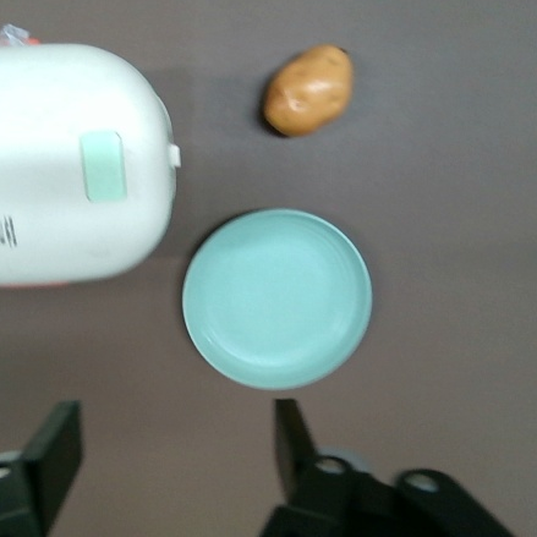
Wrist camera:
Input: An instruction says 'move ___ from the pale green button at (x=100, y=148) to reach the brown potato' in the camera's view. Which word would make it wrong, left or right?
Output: left
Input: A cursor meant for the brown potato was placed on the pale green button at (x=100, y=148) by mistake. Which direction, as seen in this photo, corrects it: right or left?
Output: right
